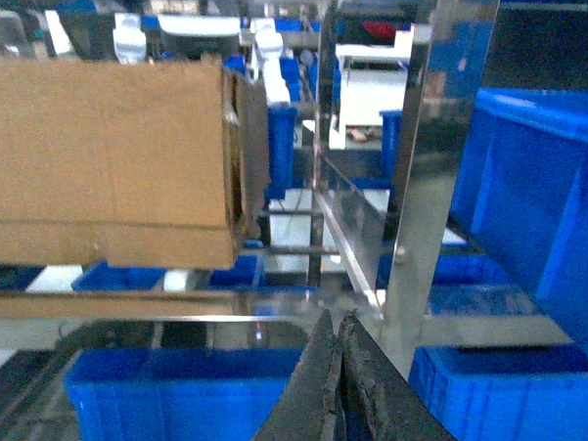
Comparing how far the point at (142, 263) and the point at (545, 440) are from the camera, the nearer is the point at (142, 263).
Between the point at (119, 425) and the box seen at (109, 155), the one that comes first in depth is the box seen at (109, 155).
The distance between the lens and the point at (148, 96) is 33.4 cm.
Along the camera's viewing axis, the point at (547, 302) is 35.4 cm out.
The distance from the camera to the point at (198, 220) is 37.6 cm.
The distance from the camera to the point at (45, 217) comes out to 35.6 cm.
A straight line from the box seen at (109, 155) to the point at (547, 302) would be 42.1 cm long.
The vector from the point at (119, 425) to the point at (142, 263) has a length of 38.7 cm.
